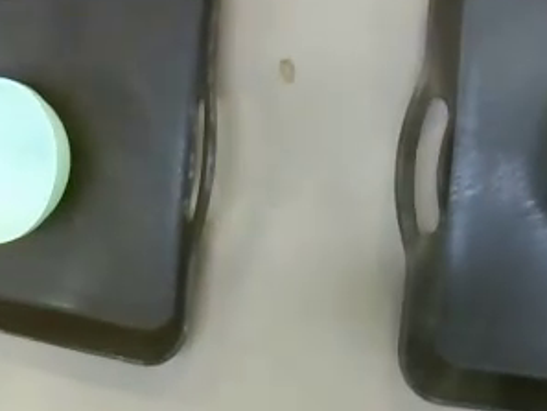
- Calculate the distance from the mint green bowl at (0, 159) to pixel (30, 247). (in millimeters)
- Approximately 75 mm.
- Find the distance between pixel (207, 30) and pixel (352, 214). (in millimeters)
- Approximately 156 mm.
- How far does the camera sit from pixel (352, 214) (millimeters)?
- Approximately 428 mm.
- does the mint green bowl at (0, 159) sit closer to the lens than pixel (413, 292) does
True or false?
- False.
- Work out how far pixel (124, 164) is from the camera's viewpoint. (in millimeters)
- Approximately 464 mm.
- When you look at this photo, can you tell me which of the two, pixel (369, 253) or pixel (30, 247), is positioned farther away from the camera that took it?
- Pixel (30, 247).
- What's the straight distance from pixel (369, 253) over to pixel (535, 166) (millimeters)?
- Approximately 119 mm.
- From where this photo was taken, how far away is pixel (535, 166) (millimeters)?
- Approximately 391 mm.
